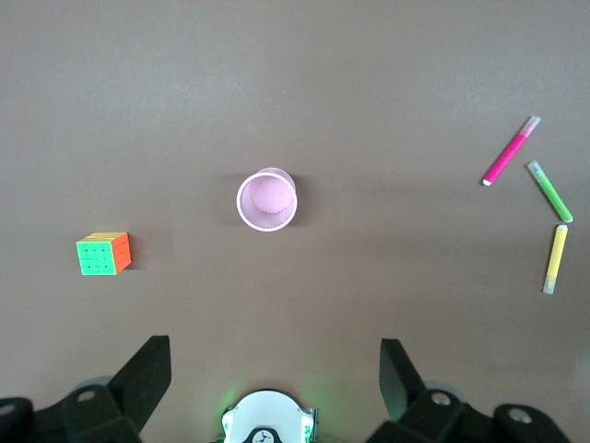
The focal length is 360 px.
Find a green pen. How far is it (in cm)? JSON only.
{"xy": [539, 175], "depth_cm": 61.1}
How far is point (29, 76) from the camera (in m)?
0.578
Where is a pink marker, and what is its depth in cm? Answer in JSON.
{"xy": [529, 126], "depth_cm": 59.2}
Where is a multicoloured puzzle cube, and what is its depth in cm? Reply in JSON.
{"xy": [103, 253], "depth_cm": 59.4}
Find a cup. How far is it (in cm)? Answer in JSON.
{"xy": [267, 196], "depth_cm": 62.1}
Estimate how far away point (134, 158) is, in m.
0.612
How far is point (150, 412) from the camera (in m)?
0.130
